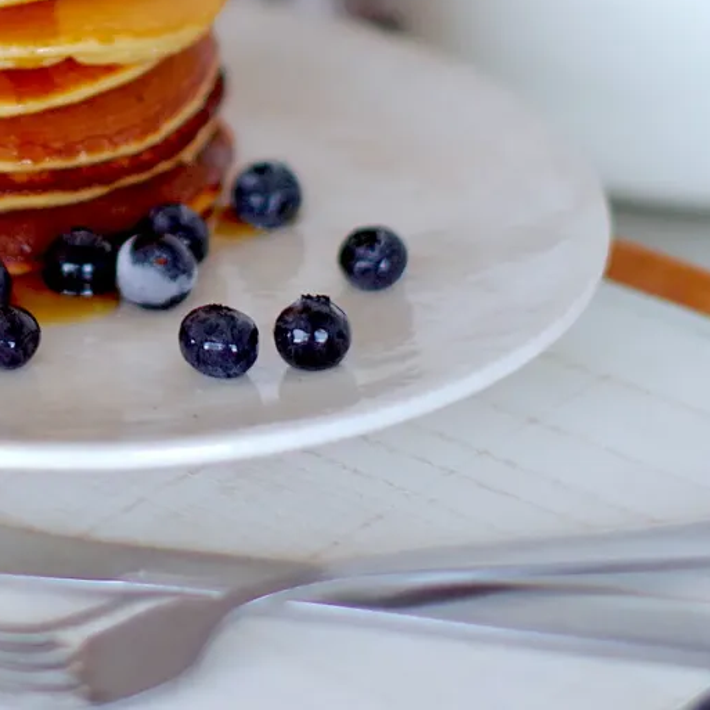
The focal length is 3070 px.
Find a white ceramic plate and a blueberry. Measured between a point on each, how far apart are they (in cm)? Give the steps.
White ceramic plate: at (126, 356), depth ≈ 60.9 cm
Blueberry: at (219, 341), depth ≈ 59.4 cm
Gap in the image plane ≈ 1.8 cm
Depth gap = 60.9 - 59.4 = 1.5 cm
Distance = sqrt(gap in the image plane^2 + depth gap^2) = sqrt(1.8^2 + 1.5^2) = 2.3 cm
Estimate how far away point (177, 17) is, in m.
0.632
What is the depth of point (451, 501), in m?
0.589
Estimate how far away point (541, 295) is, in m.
0.619
